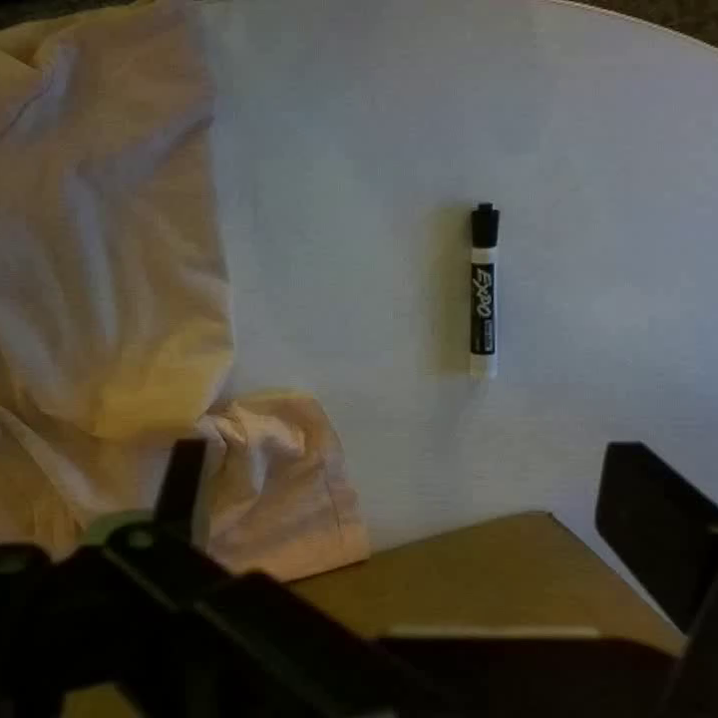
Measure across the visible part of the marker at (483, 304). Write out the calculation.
True span ~ 12.6 cm
Edge pixels: (483, 377), (485, 204)
Span in the image = sqrt((485 - 483)**2 + (377 - 204)**2) = 173 px
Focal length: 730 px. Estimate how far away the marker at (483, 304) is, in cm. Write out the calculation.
Depth = focal length * true span / span in the image = 730 * 12.6 / 173 = 53.2 cm
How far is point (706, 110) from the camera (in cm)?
49.1
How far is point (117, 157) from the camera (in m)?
0.45
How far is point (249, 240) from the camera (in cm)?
47.7
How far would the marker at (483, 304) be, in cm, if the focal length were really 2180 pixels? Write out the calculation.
Depth = focal length * true span / span in the image = 2180 * 12.6 / 173 = 158.8 cm
